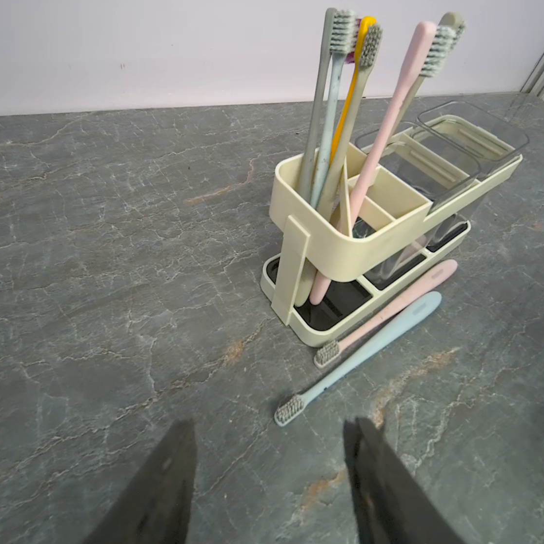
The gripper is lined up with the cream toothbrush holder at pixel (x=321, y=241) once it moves 33 millimetres right and 7 millimetres up.
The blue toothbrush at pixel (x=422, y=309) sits 235 millimetres from the gripper's fingertips.
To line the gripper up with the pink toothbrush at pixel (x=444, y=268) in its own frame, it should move 174 millimetres right and 68 millimetres down.
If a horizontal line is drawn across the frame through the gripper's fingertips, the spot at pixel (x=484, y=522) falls below it.
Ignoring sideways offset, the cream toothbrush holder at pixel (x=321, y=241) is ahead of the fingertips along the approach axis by 112 millimetres.
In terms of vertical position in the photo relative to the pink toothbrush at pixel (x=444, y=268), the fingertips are further down.
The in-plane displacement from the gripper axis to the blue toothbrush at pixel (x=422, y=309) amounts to 137 millimetres right and 82 millimetres down.
